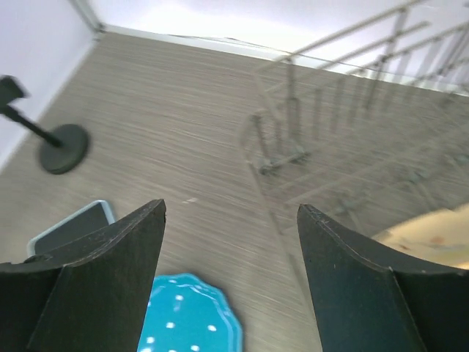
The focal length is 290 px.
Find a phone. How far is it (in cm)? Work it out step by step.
Position in the image: (91, 218)
Endpoints: (27, 247), (111, 208)
Apparent span = √((111 − 27)² + (247 − 208)²) = 93 px
True span ≈ 16.8 cm
Distance = focal length × true span / apparent span = 290 × 16.8 / 93 = 52.4 cm
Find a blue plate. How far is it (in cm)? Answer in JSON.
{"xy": [189, 317], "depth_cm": 40.2}
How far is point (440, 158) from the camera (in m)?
0.436
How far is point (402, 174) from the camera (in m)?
0.436
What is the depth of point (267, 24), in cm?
56.0
